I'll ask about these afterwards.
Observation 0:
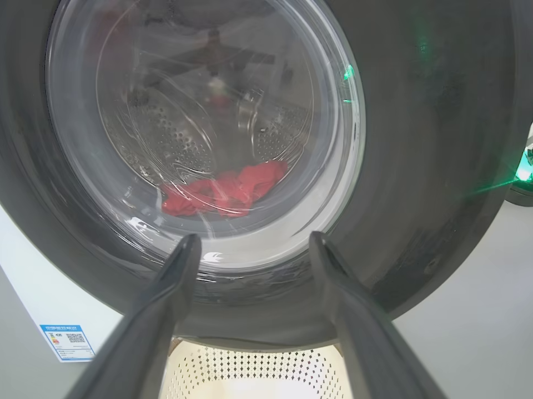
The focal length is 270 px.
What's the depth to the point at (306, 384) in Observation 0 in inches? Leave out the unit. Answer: 19
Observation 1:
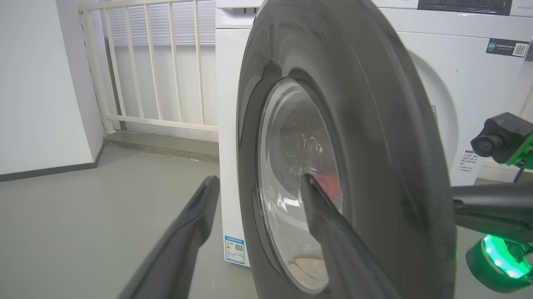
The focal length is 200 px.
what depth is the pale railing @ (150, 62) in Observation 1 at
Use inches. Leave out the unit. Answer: 46
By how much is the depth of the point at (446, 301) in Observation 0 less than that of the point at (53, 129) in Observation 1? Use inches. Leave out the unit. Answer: 16
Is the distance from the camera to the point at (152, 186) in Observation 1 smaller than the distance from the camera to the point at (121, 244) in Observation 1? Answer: no
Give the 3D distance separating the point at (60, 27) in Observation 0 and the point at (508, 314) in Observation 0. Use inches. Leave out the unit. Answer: 39
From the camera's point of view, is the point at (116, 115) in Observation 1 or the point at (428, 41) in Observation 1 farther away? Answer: point at (116, 115) in Observation 1
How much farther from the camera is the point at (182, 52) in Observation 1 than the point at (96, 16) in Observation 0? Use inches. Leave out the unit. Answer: 34
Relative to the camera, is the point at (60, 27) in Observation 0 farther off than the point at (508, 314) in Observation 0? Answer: no
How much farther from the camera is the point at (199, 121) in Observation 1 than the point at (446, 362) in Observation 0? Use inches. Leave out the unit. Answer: 29
